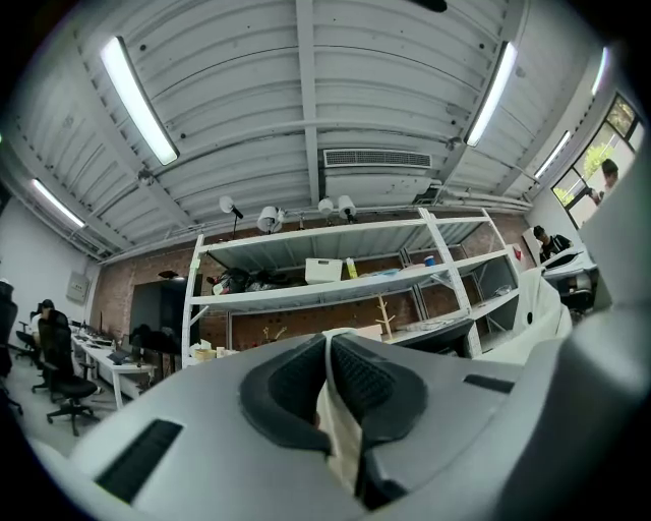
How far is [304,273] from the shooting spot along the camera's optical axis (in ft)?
5.232

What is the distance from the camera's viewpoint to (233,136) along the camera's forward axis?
3.555 ft

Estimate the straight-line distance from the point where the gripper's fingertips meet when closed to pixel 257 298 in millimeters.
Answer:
901

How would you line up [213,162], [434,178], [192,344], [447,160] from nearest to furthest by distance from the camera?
1. [192,344]
2. [213,162]
3. [447,160]
4. [434,178]

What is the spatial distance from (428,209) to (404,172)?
831 millimetres

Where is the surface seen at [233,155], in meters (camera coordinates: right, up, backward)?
(-0.983, 1.113, -1.298)

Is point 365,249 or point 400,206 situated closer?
point 365,249

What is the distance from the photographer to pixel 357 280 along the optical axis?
941 millimetres

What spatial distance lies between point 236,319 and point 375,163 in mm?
2136

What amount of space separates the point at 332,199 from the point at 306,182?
0.427 meters

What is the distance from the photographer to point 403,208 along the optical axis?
73.15 inches

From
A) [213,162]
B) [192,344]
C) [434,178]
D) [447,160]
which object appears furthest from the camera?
[434,178]

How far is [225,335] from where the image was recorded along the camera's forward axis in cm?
133.1

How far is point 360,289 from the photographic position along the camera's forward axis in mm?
1041

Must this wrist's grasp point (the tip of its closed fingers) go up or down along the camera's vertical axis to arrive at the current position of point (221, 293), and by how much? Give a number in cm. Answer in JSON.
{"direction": "down", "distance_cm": 18.5}

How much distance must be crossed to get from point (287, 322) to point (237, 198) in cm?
170.7

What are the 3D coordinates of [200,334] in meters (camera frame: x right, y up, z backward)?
(-1.386, -0.826, -1.324)

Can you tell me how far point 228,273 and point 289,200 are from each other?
1369 millimetres

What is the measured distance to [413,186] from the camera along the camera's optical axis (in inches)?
64.66

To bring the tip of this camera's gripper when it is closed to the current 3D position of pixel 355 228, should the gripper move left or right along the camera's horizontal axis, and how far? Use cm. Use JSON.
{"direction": "right", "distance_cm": 20.6}

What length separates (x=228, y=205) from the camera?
1181 millimetres

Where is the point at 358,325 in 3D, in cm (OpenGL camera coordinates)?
(31.4, -63.6, -141.1)

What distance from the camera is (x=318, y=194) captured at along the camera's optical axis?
1.792 m

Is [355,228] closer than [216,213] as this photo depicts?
Yes

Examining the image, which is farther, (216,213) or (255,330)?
(216,213)

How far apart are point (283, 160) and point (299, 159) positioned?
0.181 metres

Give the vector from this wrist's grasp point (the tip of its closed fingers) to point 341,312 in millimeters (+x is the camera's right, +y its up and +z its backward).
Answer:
(140, -468, -1347)
